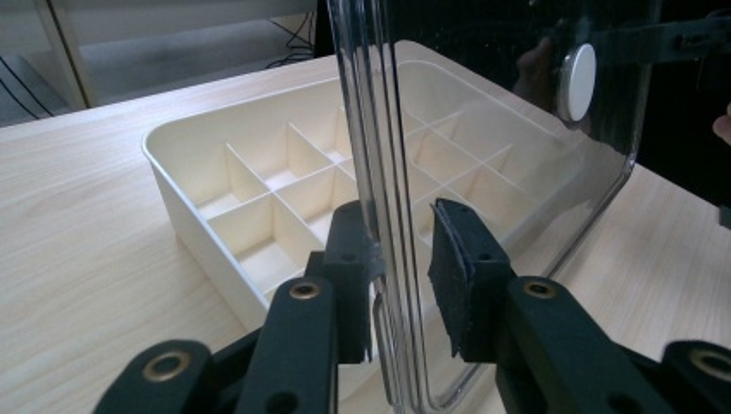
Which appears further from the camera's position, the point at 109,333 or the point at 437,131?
the point at 109,333

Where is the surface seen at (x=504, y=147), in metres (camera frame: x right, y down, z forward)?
(0.066, -0.029, 0.179)

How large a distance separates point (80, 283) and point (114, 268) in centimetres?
2.0

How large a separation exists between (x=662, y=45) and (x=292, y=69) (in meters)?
0.39

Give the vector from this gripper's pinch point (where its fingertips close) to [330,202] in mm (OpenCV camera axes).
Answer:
(-39, -11, 201)

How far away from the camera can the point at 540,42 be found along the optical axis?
7.11 inches

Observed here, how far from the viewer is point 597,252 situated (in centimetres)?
35.4

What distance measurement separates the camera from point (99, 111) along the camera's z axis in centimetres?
35.5

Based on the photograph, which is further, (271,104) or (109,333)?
(271,104)

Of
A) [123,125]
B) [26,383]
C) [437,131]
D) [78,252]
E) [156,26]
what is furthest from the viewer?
[156,26]

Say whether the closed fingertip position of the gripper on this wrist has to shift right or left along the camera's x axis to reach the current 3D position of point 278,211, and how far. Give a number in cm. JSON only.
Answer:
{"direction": "left", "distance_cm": 7.0}

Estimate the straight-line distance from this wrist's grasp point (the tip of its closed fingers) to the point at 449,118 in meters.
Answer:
0.05

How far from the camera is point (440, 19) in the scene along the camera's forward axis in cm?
11.0

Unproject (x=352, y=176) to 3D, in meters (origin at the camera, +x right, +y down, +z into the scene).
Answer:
(-0.010, -0.023, 0.283)

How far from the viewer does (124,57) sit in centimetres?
165.0

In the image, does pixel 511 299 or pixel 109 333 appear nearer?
pixel 511 299

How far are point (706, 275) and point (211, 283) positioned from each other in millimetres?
447

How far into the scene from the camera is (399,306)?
0.09m

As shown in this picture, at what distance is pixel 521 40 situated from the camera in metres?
0.17

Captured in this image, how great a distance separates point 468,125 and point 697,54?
209mm

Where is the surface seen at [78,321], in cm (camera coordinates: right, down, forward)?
(-17.1, 6.8, 22.0)

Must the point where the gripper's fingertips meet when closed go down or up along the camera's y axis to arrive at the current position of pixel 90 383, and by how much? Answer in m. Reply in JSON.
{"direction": "down", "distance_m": 0.088}

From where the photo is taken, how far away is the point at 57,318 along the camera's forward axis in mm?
219

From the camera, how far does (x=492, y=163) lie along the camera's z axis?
0.17 meters

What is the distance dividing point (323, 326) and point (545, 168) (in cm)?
19.4

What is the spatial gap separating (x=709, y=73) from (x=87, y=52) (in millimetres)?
2060

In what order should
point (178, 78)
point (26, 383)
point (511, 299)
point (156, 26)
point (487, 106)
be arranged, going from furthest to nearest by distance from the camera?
point (178, 78) > point (156, 26) > point (26, 383) > point (487, 106) > point (511, 299)
